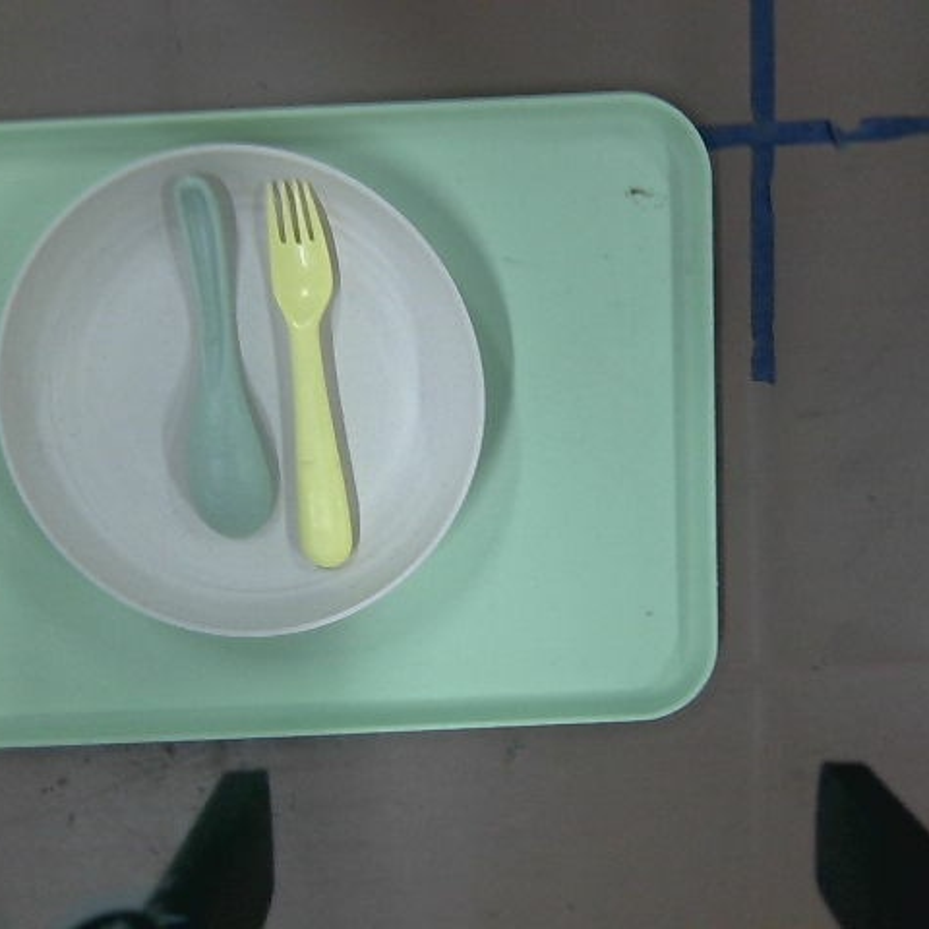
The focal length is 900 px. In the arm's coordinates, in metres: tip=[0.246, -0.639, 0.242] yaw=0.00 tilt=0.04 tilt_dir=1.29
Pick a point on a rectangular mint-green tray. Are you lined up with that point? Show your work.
Rectangular mint-green tray: at (566, 600)
Where the gripper would land: (499, 561)
Offset right in the picture ≈ 0.030 m
Offset up in the picture ≈ -0.019 m
Picture right, in the arm's axes = (cos(yaw), sin(yaw)) = (cos(0.00), sin(0.00)) = (1.000, 0.000)
Picture up, in the arm's axes = (-sin(yaw), cos(yaw)) = (0.000, 1.000)
Move = offset right · picture right + offset up · picture up = 0.030 · (1.000, 0.000) + (-0.019) · (0.000, 1.000) = (0.030, -0.019) m
Target = tip + move = (0.246, -0.639) + (0.030, -0.019) = (0.276, -0.658) m
Distance to move = √(0.030² + (-0.019)²) = 0.036 m
Lined up (within 0.02 m)? 0.036 ≥ 0.02, so no
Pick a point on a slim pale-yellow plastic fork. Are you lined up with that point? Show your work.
Slim pale-yellow plastic fork: at (299, 231)
Where the gripper would land: (499, 561)
Offset right in the picture ≈ -0.079 m
Offset up in the picture ≈ 0.141 m
Picture right, in the arm's axes = (cos(yaw), sin(yaw)) = (cos(0.00), sin(0.00)) = (1.000, 0.000)
Picture up, in the arm's axes = (-sin(yaw), cos(yaw)) = (0.000, 1.000)
Move = offset right · picture right + offset up · picture up = -0.079 · (1.000, 0.000) + 0.141 · (0.000, 1.000) = (-0.079, 0.141) m
Target = tip + move = (0.246, -0.639) + (-0.079, 0.141) = (0.167, -0.498) m
Distance to move = √((-0.079)² + 0.141²) = 0.162 m
Lined up (within 0.02 m)? 0.162 ≥ 0.02, so no
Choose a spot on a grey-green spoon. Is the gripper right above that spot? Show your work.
Grey-green spoon: at (229, 463)
Where the gripper would land: (499, 561)
Offset right in the picture ≈ -0.115 m
Offset up in the picture ≈ 0.046 m
Picture right, in the arm's axes = (cos(yaw), sin(yaw)) = (cos(0.00), sin(0.00)) = (1.000, 0.000)
Picture up, in the arm's axes = (-sin(yaw), cos(yaw)) = (0.000, 1.000)
Move = offset right · picture right + offset up · picture up = -0.115 · (1.000, 0.000) + 0.046 · (0.000, 1.000) = (-0.115, 0.046) m
Target = tip + move = (0.246, -0.639) + (-0.115, 0.046) = (0.131, -0.593) m
Distance to move = √((-0.115)² + 0.046²) = 0.124 m
Lined up (within 0.02 m)? 0.124 ≥ 0.02, so no
